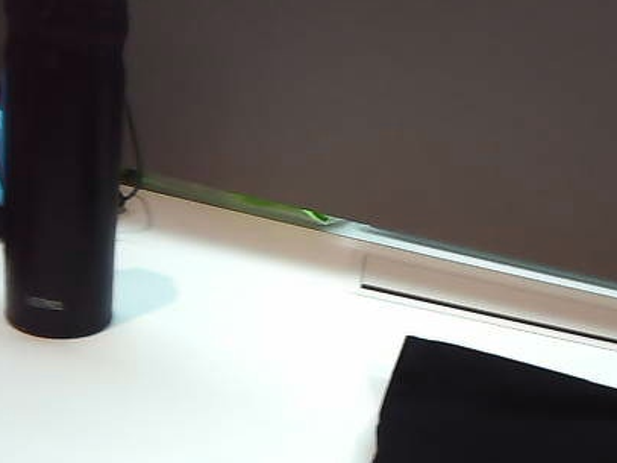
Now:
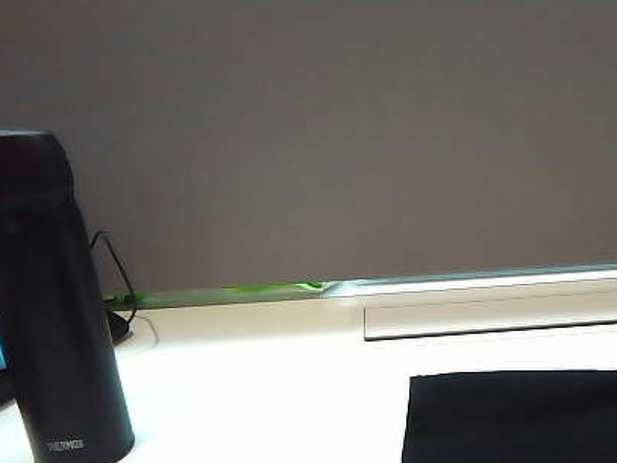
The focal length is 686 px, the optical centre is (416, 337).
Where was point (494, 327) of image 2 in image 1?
[490, 310]
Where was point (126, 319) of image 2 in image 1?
[125, 195]
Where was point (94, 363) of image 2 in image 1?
[94, 229]
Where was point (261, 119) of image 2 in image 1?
[317, 31]
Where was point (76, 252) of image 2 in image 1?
[110, 109]
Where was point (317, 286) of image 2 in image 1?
[322, 218]
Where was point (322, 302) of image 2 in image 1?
[324, 236]
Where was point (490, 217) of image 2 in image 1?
[512, 202]
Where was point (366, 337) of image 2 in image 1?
[362, 284]
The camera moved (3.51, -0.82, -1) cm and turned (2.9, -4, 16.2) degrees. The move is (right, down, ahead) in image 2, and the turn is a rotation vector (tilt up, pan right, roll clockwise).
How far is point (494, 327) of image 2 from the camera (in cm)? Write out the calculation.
In image 1: (490, 310)
Lens distortion: small
Without the rotation = (490, 310) rotated by (-2.9, 4, -16.2) degrees = (532, 318)
Parallax in x = 532 − 494 = 38 px
Pixels from centre = 532 − 416 = 116 px
Depth = (focal length × move right − pixels from centre × move ahead) / parallax = (686 × 3.51 − 116 × (-1)) / 38 = (2407.86 − (-116)) / 38 = 2523.86 / 38 = 66.4 cm
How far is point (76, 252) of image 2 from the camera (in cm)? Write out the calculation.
In image 1: (110, 109)
Lens distortion: small
Without the rotation = (110, 109) rotated by (-2.9, 4, -16.2) degrees = (125, 236)
Parallax in x = 125 − 76 = 49 px
Pixels from centre = 125 − 416 = -291 px
Depth = (focal length × move right − pixels from centre × move ahead) / parallax = (686 × 3.51 − (-291) × (-1)) / 49 = (2407.86 − 291) / 49 = 2116.86 / 49 = 43.2 cm
